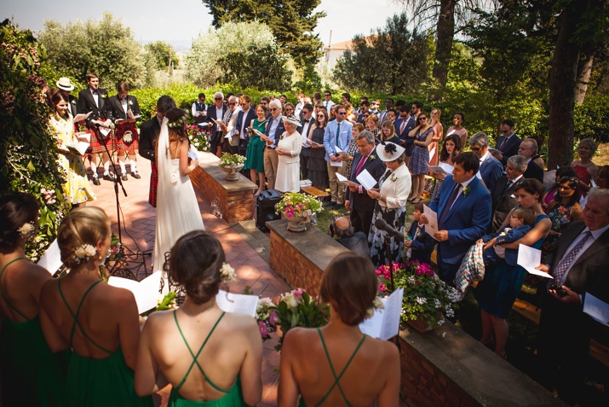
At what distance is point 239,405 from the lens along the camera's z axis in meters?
2.13

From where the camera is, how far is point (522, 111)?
1065 cm

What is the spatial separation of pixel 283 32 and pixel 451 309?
41860mm

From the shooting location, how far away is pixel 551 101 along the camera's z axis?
891cm

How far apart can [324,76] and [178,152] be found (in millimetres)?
35340

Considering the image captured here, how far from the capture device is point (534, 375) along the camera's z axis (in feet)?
13.4

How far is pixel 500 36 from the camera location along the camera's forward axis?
9822 millimetres

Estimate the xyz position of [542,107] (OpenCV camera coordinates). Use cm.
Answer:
(989, -396, 1691)

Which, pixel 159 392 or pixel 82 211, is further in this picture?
pixel 159 392

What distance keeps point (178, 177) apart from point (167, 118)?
0.75 metres

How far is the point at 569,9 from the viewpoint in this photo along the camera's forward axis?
791 centimetres

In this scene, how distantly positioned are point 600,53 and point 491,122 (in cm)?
949

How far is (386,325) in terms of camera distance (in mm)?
2306

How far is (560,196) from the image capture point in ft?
16.9

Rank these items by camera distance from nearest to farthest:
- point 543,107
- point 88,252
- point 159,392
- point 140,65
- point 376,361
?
point 376,361 < point 88,252 < point 159,392 < point 543,107 < point 140,65

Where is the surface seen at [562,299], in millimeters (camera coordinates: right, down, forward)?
(2319, 867, 3620)

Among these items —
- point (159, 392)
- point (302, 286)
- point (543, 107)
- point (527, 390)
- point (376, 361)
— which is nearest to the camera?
point (376, 361)

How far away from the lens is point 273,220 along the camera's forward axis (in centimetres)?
672

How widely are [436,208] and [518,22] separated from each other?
719 cm

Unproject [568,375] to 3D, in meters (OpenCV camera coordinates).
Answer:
(2.52, 1.64, 3.83)

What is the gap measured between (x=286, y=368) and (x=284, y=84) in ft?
83.4

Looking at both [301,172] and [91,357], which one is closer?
[91,357]

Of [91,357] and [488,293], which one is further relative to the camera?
[488,293]
